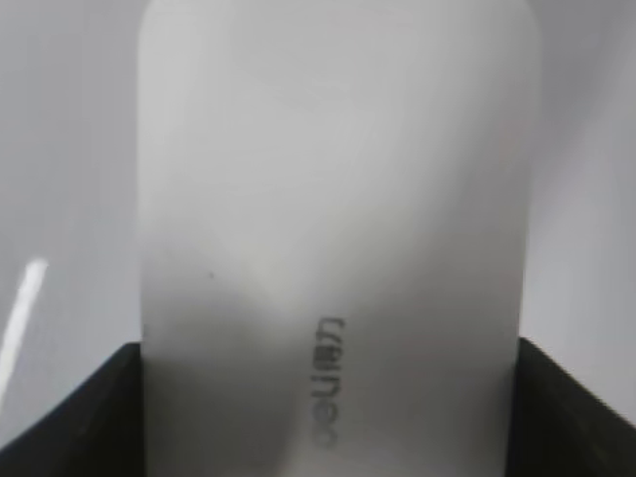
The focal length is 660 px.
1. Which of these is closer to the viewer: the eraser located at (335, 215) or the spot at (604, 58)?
the eraser located at (335, 215)
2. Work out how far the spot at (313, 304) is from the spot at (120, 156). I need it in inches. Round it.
9in
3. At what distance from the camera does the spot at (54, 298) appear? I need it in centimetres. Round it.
32cm
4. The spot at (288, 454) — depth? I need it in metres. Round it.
0.11m
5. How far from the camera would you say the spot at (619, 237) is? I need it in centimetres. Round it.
26cm
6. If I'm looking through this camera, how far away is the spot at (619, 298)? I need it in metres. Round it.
0.26m
